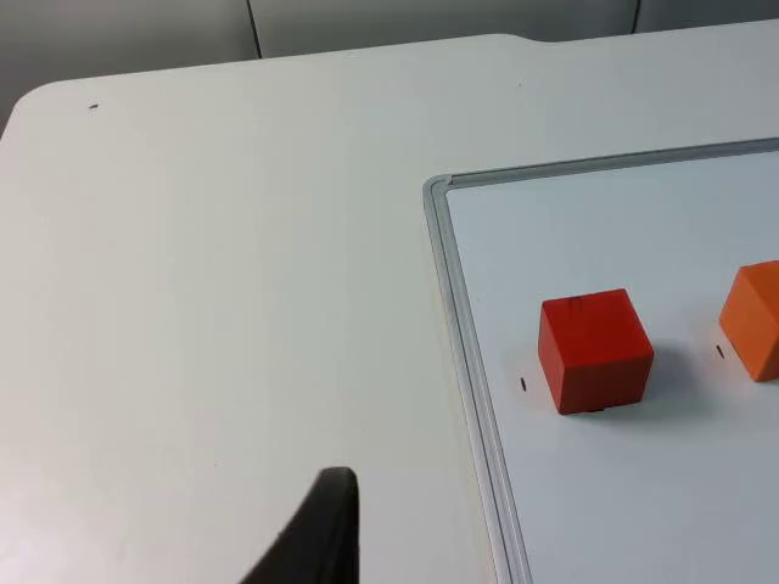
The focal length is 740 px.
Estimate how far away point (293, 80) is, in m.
0.72
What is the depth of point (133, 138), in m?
0.67
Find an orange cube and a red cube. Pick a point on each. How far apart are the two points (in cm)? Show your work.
Orange cube: at (755, 319), depth ≈ 44.2 cm
Red cube: at (595, 351), depth ≈ 41.0 cm
Gap across the image ≈ 10.3 cm
Depth gap = 44.2 - 41.0 = 3.2 cm
Straight-line distance = sqrt(gap across the image^2 + depth gap^2) = sqrt(10.3^2 + 3.2^2) = 10.8 cm
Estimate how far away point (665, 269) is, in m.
0.52
